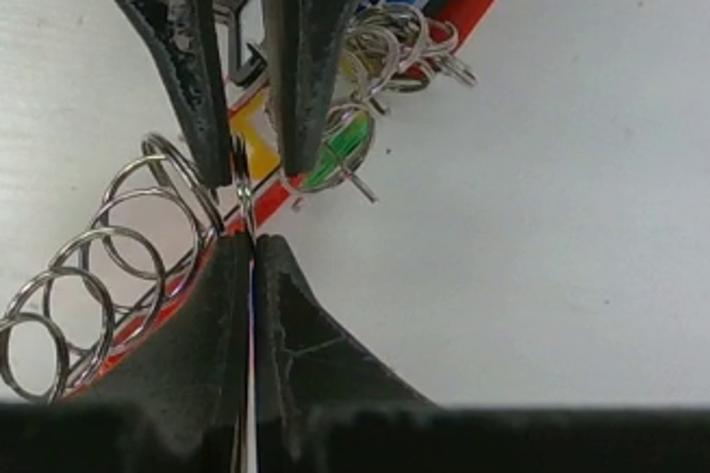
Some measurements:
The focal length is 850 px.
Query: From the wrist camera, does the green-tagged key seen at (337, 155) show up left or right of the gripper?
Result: From what I can see, right.
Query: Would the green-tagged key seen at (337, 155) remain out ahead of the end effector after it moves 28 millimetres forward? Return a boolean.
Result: True
